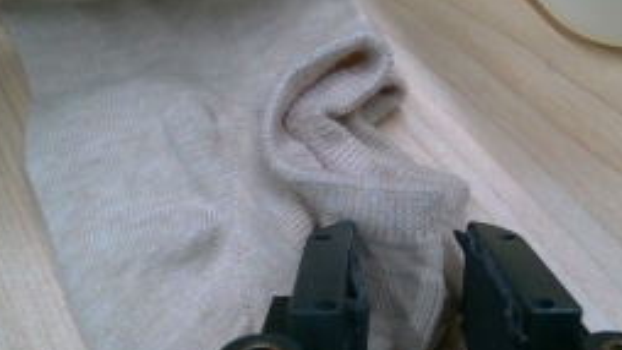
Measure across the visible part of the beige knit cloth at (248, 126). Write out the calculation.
Physical size ≈ 8.3 cm
Edges: (48, 220), (389, 61)
Apparent size = √((389 − 48)² + (220 − 61)²) = 376 px
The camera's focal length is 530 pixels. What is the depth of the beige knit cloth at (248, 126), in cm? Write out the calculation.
Distance = focal length × physical size ÷ apparent size = 530 × 8.3 ÷ 376 = 11.7 cm
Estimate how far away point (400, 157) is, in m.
0.118
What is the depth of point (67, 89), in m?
0.125
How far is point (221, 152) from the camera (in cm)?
11.3
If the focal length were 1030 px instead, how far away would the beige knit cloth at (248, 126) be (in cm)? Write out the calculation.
Distance = focal length × physical size ÷ apparent size = 1030 × 8.3 ÷ 376 = 22.7 cm
